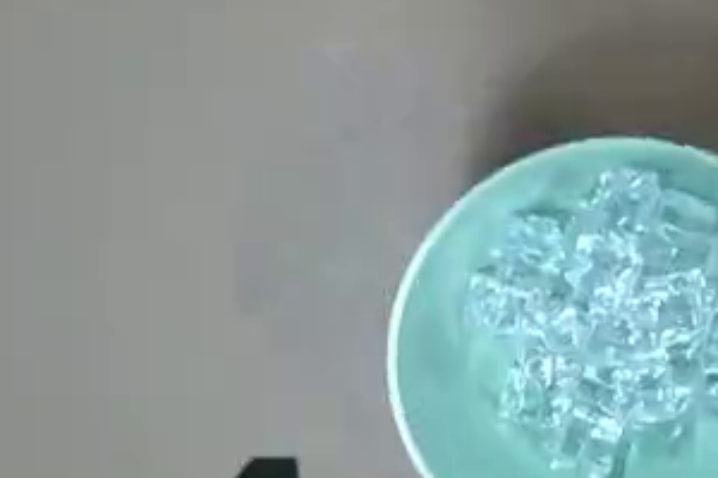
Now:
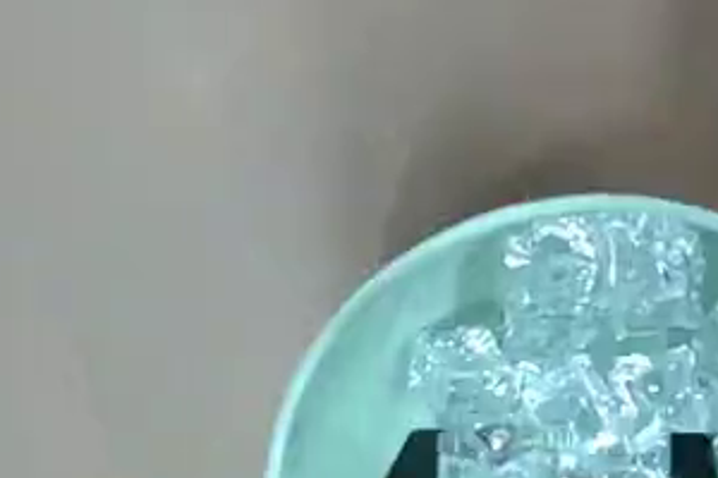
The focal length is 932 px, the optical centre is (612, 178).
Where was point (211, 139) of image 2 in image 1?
[330, 94]
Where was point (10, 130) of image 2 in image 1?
[181, 86]
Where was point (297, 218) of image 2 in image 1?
[394, 154]
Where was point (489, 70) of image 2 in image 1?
[539, 43]
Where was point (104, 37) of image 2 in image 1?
[251, 17]
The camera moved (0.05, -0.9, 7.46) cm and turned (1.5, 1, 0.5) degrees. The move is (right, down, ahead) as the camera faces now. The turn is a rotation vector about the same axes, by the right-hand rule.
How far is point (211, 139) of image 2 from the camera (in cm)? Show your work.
Match in image 1: (330, 94)
Lens distortion: small
Corrected for the turn = (330, 94) rotated by (-1.5, -1, -0.5) degrees = (312, 121)
Parallax in x = 312 - 211 = 101 px
Pixels from centre = 312 - 612 = -300 px
Depth = (focal length · move right - pixels from centre · move ahead) / parallax = (932 · 0.05 - (-300) · 7.46) / 101 = (46.6 - (-2238)) / 101 = 2284.6 / 101 = 22.6 cm
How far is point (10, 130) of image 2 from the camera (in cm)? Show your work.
Match in image 1: (181, 86)
Lens distortion: small
Corrected for the turn = (181, 86) rotated by (-1.5, -1, -0.5) degrees = (161, 114)
Parallax in x = 161 - 10 = 151 px
Pixels from centre = 161 - 612 = -451 px
Depth = (focal length · move right - pixels from centre · move ahead) / parallax = (932 · 0.05 - (-451) · 7.46) / 151 = (46.6 - (-3364.46)) / 151 = 3411.06 / 151 = 22.6 cm
